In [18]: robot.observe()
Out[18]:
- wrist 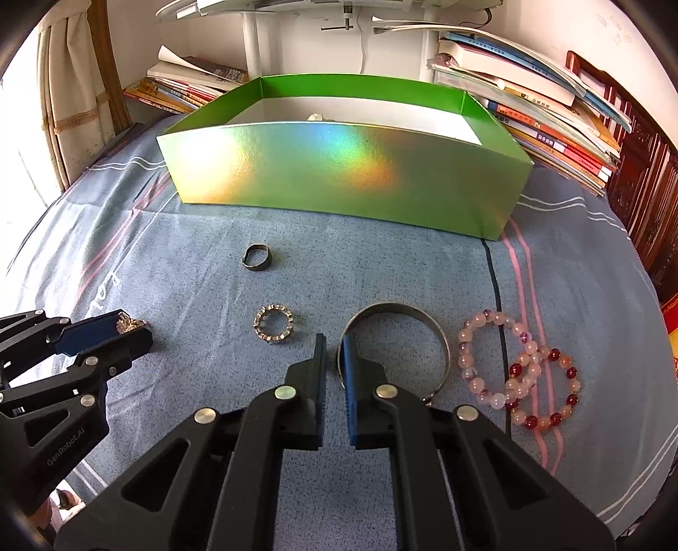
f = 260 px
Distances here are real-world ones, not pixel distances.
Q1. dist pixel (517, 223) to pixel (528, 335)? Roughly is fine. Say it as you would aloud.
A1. Eleven centimetres.

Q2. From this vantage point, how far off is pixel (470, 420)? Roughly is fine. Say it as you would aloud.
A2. Six centimetres.

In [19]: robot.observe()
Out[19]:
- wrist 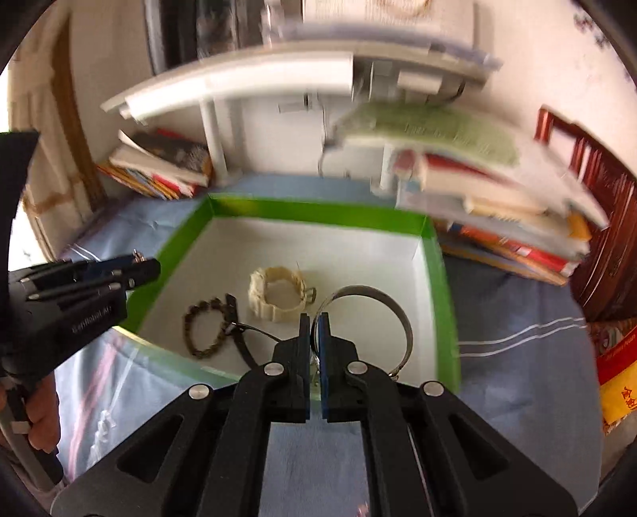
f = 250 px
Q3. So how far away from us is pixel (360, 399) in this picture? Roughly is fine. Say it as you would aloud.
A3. Seven centimetres.

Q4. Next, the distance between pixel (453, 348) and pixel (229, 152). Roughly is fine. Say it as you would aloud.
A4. Fifty-six centimetres.

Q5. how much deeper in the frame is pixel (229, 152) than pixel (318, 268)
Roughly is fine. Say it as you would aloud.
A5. Twenty-two centimetres.

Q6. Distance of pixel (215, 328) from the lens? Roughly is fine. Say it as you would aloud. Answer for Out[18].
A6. Fourteen centimetres.

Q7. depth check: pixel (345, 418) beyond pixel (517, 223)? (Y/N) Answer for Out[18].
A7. N.

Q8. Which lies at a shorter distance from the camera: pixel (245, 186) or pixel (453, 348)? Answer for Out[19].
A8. Pixel (453, 348).

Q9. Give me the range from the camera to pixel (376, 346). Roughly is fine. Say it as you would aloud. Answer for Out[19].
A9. Twenty-two centimetres.

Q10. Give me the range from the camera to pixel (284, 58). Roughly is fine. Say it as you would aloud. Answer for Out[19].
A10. Fourteen centimetres.

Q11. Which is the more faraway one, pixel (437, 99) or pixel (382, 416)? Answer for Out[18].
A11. Pixel (437, 99).

